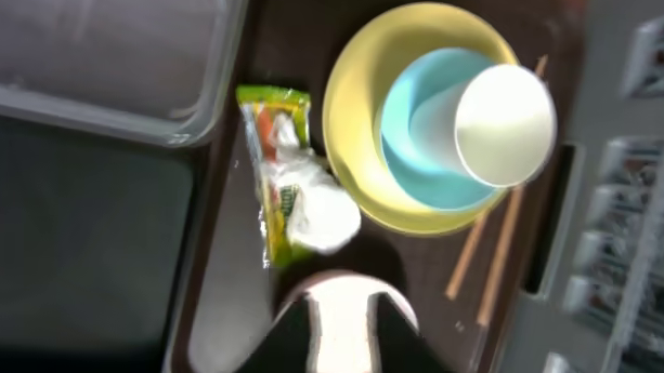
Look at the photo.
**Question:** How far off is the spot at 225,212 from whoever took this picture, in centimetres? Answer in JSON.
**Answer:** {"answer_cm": 27.6}

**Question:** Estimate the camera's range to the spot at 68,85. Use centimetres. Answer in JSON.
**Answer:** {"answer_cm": 24.1}

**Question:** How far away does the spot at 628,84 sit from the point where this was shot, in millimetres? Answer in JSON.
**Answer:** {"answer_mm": 282}

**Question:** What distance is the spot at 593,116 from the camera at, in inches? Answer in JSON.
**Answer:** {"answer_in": 12.1}

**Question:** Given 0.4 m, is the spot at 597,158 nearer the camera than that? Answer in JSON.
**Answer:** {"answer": true}

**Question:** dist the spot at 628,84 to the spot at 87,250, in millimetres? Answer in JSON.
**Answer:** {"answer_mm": 442}

